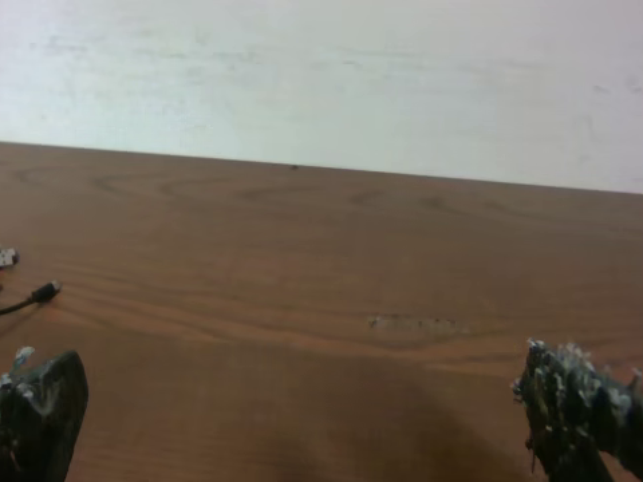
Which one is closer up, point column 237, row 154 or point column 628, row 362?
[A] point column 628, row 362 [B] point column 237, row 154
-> A
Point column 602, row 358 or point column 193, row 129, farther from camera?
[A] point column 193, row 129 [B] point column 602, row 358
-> A
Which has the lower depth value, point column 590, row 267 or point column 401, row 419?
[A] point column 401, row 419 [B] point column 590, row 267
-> A
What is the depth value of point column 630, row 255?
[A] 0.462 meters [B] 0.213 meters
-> A
